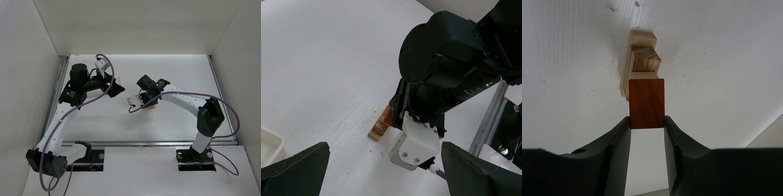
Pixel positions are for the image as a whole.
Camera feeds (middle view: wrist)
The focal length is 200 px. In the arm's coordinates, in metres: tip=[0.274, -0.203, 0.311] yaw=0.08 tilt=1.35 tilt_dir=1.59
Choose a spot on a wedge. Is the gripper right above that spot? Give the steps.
Wedge: at (388, 115)
Where the gripper would land: (353, 194)
Gap right in the picture ≈ 0.050 m
Gap up in the picture ≈ 0.138 m
Picture right, in the arm's axes = (cos(yaw), sin(yaw)) = (cos(0.08), sin(0.08)) = (0.997, 0.080)
Picture up, in the arm's axes = (-sin(yaw), cos(yaw)) = (-0.080, 0.997)
Move = gap right * picture right + gap up * picture up = 0.050 * (0.997, 0.080) + 0.138 * (-0.080, 0.997) = (0.039, 0.142) m
New position = tip + move = (0.274, -0.203) + (0.039, 0.142) = (0.313, -0.061) m
Distance to move = sqrt(0.039^2 + 0.142^2) = 0.147 m
Lined up (within 0.02 m)? 0.147 >= 0.02, so no
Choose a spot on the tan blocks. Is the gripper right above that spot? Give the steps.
Tan blocks: at (377, 132)
Where the gripper would land: (353, 194)
Gap right in the picture ≈ 0.043 m
Gap up in the picture ≈ 0.135 m
Picture right, in the arm's axes = (cos(yaw), sin(yaw)) = (cos(0.08), sin(0.08)) = (0.997, 0.080)
Picture up, in the arm's axes = (-sin(yaw), cos(yaw)) = (-0.080, 0.997)
Move = gap right * picture right + gap up * picture up = 0.043 * (0.997, 0.080) + 0.135 * (-0.080, 0.997) = (0.032, 0.138) m
New position = tip + move = (0.274, -0.203) + (0.032, 0.138) = (0.306, -0.065) m
Distance to move = sqrt(0.032^2 + 0.138^2) = 0.142 m
Lined up (within 0.02 m)? 0.142 >= 0.02, so no
